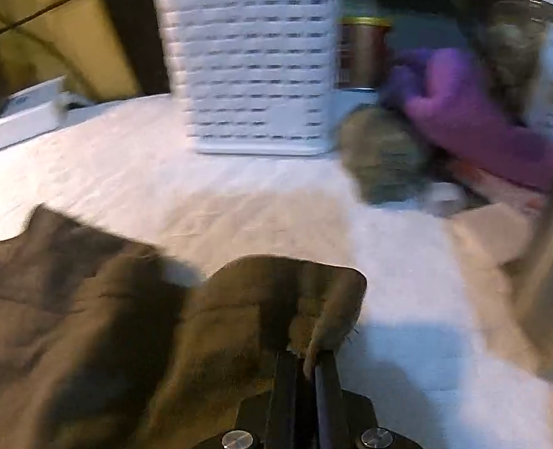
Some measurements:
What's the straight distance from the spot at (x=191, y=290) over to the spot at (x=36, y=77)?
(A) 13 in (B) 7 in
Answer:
(A)
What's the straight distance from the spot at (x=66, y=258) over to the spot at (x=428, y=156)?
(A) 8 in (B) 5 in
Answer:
(A)
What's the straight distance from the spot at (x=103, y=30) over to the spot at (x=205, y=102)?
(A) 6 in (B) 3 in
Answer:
(A)
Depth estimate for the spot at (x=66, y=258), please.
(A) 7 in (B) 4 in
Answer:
(A)
